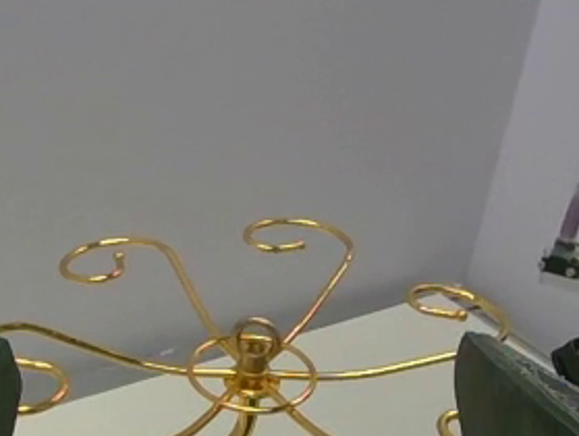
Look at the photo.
Prompt: What's the z-distance of point (405, 206) from the camera in centimeters? Roughly is fine. Number only.
Response: 103

Prompt: I want to know how far point (401, 333) is from the camera. I need it in centimeters. Roughly is fine. Number only.
Response: 100

Prompt: Figure out whether point (318, 349) or point (69, 146) is nearer the camera.
Response: point (69, 146)

Prompt: Could you check if point (492, 71) is closer to the camera than 60 cm?
Response: no

Prompt: Say whether point (432, 212) is located less than 40 cm from the camera that shot this.
Response: no

Prompt: Depth reading at point (401, 316) in centimeters? Roughly is fine. Number only.
Response: 103

